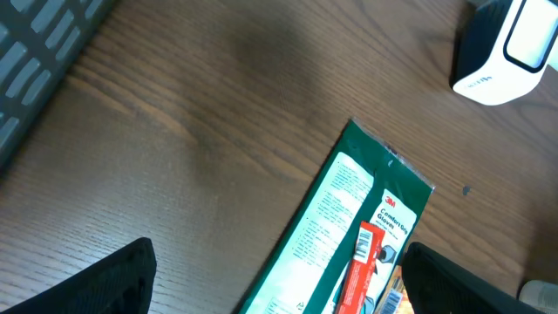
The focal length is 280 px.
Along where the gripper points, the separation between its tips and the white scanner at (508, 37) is 29.0 cm.
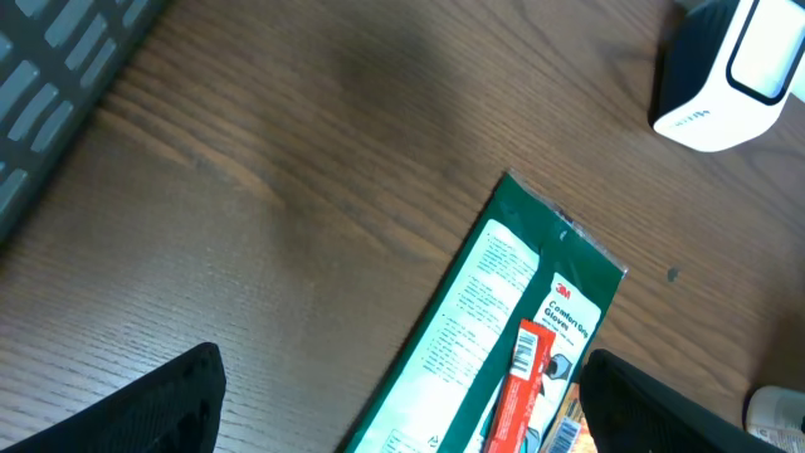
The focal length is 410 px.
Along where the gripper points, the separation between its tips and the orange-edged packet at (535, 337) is 16.5 cm.
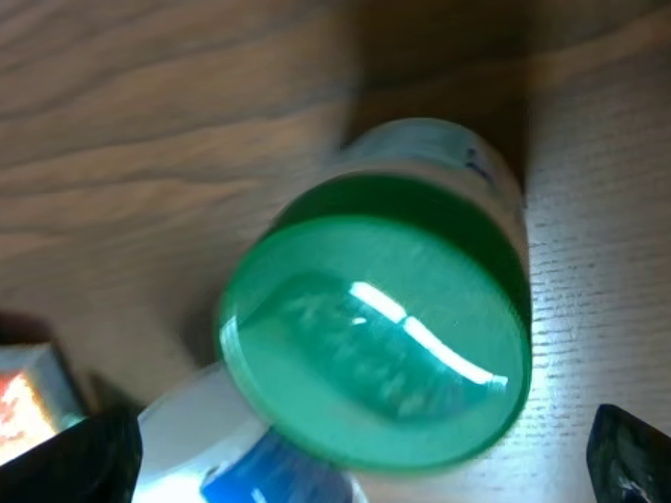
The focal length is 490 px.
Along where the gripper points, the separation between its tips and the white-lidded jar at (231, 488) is 4.1 cm.
